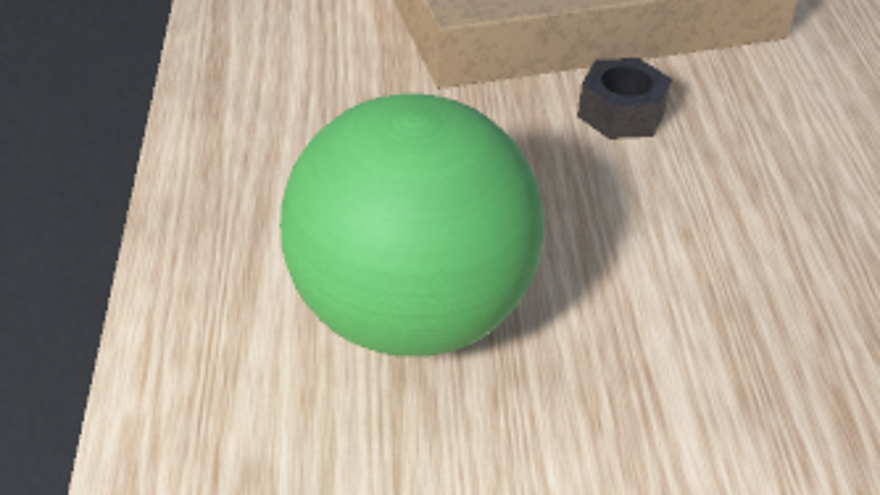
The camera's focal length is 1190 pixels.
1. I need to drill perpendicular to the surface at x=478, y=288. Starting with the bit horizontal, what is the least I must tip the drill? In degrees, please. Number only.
11
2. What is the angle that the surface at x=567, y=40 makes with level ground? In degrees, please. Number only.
90
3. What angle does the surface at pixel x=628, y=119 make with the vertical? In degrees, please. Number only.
1
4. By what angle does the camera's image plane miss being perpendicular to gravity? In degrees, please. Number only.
47
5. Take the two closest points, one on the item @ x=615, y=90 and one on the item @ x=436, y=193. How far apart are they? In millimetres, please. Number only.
71
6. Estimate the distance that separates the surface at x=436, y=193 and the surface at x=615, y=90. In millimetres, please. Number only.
147
